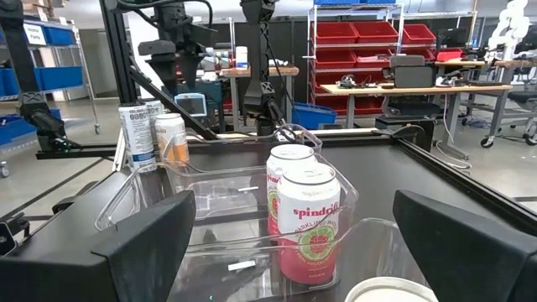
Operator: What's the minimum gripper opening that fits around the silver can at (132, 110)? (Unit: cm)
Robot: Something like 5.4 cm.
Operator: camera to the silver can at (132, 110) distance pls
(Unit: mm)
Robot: Depth: 549 mm.
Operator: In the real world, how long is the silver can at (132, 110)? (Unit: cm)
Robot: 13.4 cm end to end.
